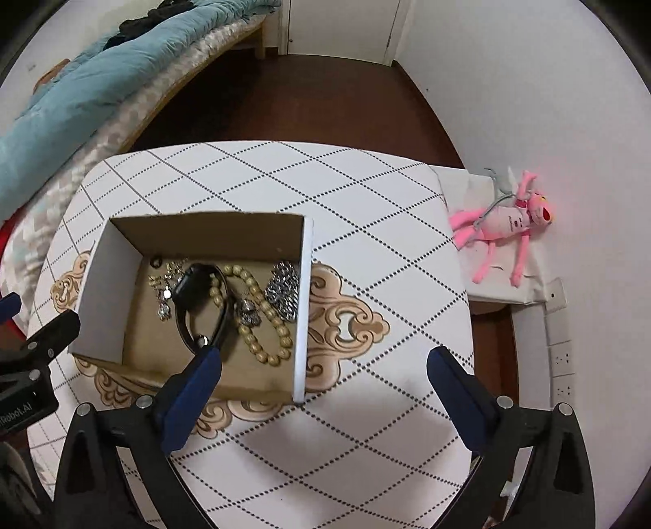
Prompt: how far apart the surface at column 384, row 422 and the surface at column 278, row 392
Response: ~9.3 centimeters

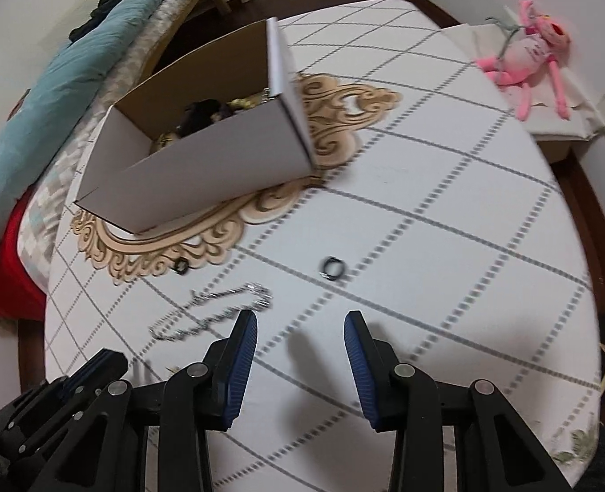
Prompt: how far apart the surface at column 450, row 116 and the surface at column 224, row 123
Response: ~15.6 centimeters

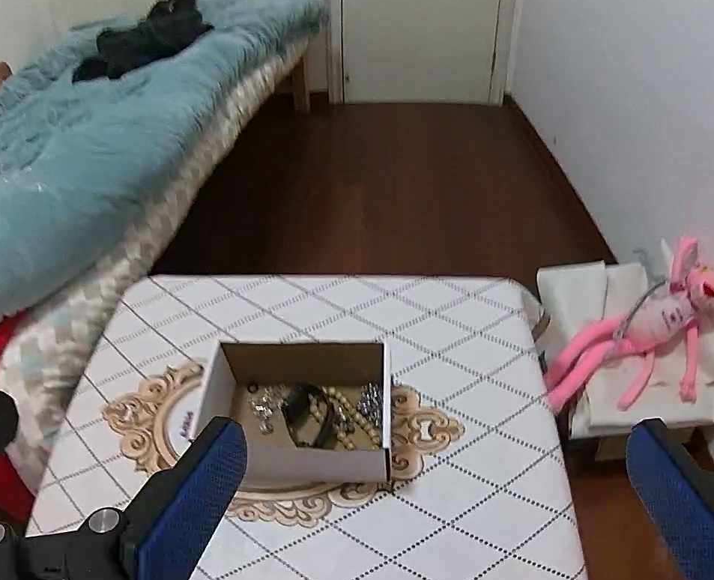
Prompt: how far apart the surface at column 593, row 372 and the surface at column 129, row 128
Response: ~97.1 centimeters

